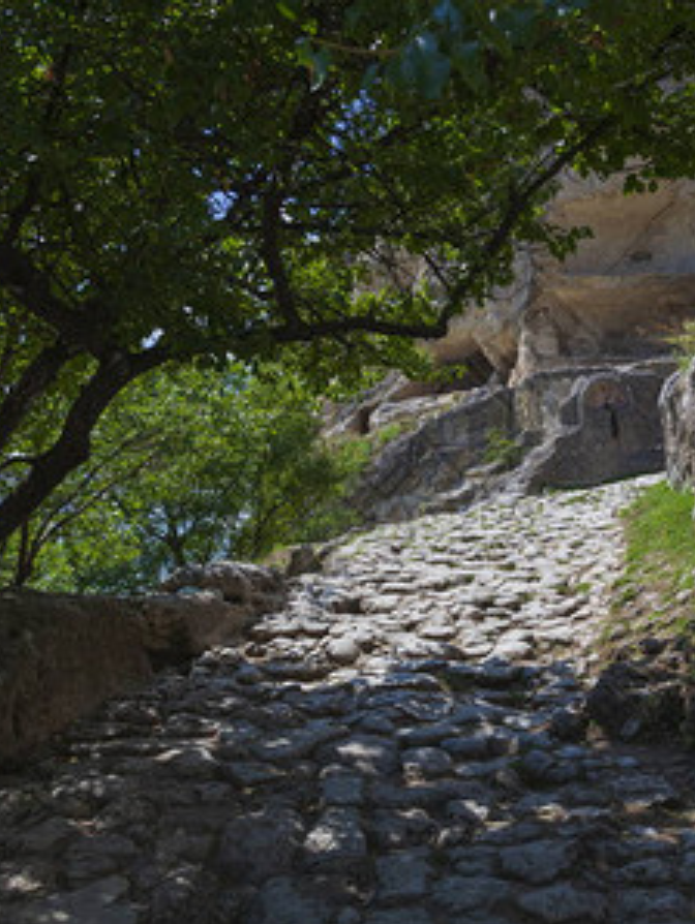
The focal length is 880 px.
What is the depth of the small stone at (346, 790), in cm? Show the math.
Edges: (319, 788), (367, 788)
Physical size ≈ 28.7 cm
Apparent size = 367 - 319 = 48 px
Distance = focal length × physical size / apparent size = 880 × 28.7 / 48 = 526.2 cm
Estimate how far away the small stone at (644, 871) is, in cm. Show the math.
Edges: (620, 874), (673, 870)
Physical size ≈ 24.4 cm
Apparent size = √((673 - 620)² + (874 - 870)²) = 53 px
Distance = focal length × physical size / apparent size = 880 × 24.4 / 53 = 405.1 cm
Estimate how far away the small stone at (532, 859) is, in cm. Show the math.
Edges: (499, 861), (573, 861)
Physical size ≈ 35.1 cm
Apparent size = 573 - 499 = 74 px
Distance = focal length × physical size / apparent size = 880 × 35.1 / 74 = 417.4 cm
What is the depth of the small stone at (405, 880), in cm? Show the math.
Edges: (376, 871), (433, 871)
Physical size ≈ 27.1 cm
Apparent size = 433 - 376 = 57 px
Distance = focal length × physical size / apparent size = 880 × 27.1 / 57 = 418.4 cm
